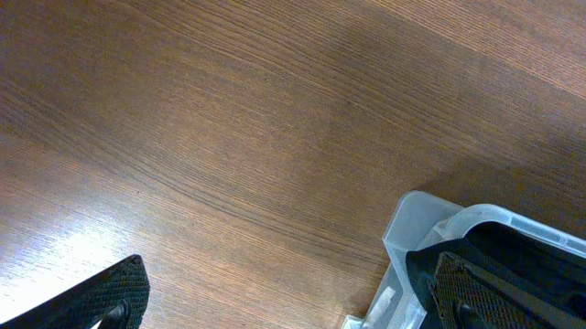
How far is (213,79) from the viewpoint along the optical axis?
1.032 feet

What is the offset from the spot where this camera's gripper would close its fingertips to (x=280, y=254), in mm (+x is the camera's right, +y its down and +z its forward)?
(-14, 70, 248)

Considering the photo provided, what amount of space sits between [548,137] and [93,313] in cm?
41.7

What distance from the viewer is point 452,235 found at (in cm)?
20.0

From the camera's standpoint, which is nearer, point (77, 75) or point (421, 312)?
point (421, 312)

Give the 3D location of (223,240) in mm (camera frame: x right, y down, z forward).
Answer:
(-80, 87, 341)

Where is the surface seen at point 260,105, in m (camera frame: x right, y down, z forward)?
(-0.036, -0.064, 0.318)

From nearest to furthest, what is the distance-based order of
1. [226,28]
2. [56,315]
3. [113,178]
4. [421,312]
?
[56,315]
[421,312]
[226,28]
[113,178]

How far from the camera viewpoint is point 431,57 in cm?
31.0

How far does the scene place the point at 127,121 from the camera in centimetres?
32.1

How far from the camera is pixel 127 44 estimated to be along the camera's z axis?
310mm

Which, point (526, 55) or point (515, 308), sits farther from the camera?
point (526, 55)

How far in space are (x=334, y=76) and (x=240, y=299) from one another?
0.278m

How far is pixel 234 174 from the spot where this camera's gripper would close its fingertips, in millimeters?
244

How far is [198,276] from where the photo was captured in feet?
1.143

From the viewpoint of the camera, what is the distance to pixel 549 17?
0.997 feet

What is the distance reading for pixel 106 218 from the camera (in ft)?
1.110

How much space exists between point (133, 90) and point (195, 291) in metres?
0.240

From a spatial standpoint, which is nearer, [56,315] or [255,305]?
[56,315]

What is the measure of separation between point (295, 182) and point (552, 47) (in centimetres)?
30.6

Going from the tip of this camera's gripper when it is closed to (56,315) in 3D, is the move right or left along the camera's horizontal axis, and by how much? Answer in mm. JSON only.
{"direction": "left", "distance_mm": 47}

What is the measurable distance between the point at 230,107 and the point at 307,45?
0.104 meters

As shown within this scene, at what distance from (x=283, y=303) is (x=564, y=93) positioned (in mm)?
389

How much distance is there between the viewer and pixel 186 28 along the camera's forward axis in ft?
1.007

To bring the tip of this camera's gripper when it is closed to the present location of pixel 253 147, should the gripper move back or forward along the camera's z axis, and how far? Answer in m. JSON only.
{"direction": "forward", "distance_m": 0.230}

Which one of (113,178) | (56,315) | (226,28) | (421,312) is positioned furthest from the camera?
(113,178)

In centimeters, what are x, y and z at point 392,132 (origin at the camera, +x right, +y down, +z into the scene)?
(10.7, -3.6, 32.2)
